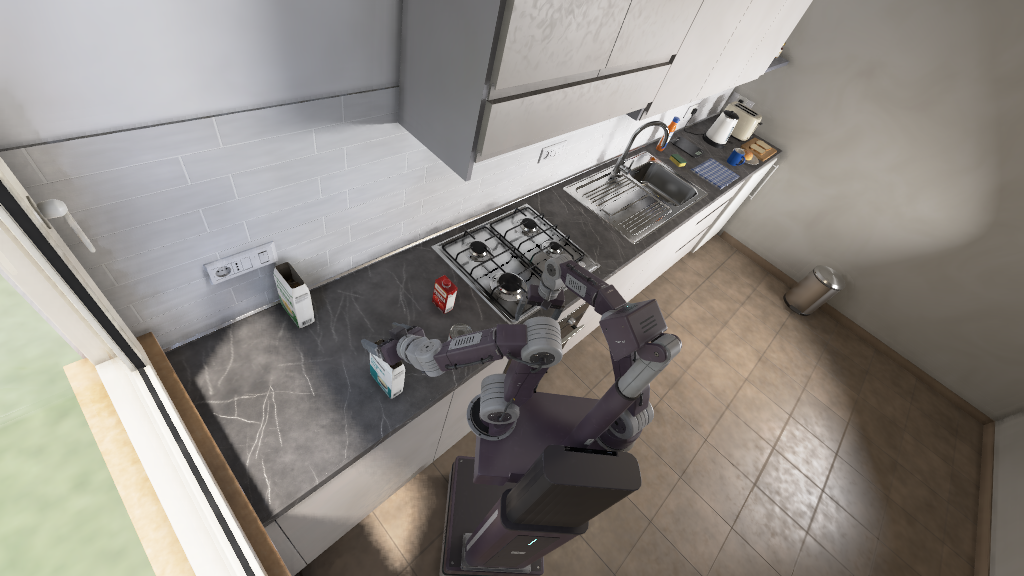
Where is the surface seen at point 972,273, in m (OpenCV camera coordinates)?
(3.146, -0.099, 2.897)

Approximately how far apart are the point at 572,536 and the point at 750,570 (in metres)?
1.520

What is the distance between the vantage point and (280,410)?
1.203 meters

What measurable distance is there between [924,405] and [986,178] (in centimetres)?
165.8

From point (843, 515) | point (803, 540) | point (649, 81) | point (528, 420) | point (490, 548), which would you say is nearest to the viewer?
point (528, 420)

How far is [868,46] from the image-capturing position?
278.7 centimetres

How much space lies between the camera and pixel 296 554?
1.432 meters

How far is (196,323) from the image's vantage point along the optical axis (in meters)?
1.250

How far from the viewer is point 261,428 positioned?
1161mm

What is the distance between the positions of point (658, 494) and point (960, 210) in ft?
9.114

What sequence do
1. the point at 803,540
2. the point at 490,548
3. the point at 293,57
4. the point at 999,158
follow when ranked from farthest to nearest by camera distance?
1. the point at 999,158
2. the point at 803,540
3. the point at 490,548
4. the point at 293,57

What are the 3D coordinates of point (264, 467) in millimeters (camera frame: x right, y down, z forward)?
(-644, 467, 1103)

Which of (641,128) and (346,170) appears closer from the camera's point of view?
(346,170)

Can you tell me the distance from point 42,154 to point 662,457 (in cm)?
263.6

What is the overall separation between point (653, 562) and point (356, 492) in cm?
147.3

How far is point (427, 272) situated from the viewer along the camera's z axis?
1.665m

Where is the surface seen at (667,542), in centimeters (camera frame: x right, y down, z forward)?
(77.0, 126.0, 210.0)

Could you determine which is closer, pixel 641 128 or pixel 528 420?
pixel 528 420

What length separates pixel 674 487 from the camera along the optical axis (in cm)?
229.3

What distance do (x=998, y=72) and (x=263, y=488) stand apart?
4.115 meters

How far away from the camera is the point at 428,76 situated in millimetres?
1090

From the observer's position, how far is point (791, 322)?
3.441m

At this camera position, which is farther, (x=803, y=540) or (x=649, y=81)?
(x=803, y=540)
